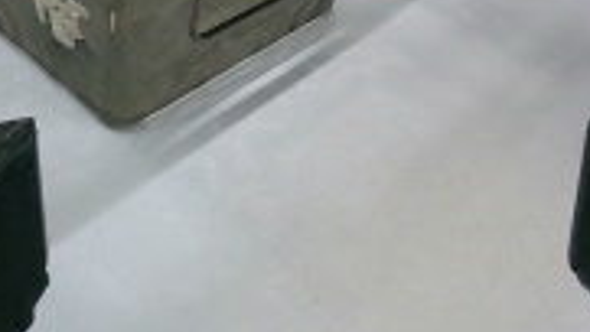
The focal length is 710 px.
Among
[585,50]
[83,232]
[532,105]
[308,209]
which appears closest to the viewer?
[83,232]

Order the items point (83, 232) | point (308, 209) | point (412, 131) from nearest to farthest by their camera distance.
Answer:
1. point (83, 232)
2. point (308, 209)
3. point (412, 131)

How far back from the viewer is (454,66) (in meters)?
0.359

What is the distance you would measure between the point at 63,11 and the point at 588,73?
10.69 inches

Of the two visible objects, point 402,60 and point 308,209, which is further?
point 402,60

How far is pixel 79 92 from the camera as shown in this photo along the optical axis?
28.1 centimetres

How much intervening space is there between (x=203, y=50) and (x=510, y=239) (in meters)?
0.144

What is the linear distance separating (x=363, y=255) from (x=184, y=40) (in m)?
0.106

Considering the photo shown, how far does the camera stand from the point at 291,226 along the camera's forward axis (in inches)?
10.57

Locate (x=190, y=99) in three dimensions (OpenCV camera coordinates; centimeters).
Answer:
(-4.5, -2.9, 30.1)

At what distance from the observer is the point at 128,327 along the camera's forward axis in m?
0.226

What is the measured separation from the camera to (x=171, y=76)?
0.919 feet

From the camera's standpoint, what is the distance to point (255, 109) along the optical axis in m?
0.307

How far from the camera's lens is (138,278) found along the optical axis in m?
0.239

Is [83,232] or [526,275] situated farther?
[526,275]

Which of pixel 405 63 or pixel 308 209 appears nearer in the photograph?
pixel 308 209

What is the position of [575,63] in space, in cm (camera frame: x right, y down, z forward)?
(15.0, -5.6, 38.4)

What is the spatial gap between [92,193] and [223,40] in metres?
0.085

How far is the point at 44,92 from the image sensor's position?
28.6 cm

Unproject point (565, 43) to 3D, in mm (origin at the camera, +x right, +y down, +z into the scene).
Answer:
(149, -68, 395)

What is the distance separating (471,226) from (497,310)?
3.8cm

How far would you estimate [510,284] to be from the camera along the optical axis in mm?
273

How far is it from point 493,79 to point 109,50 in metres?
0.199
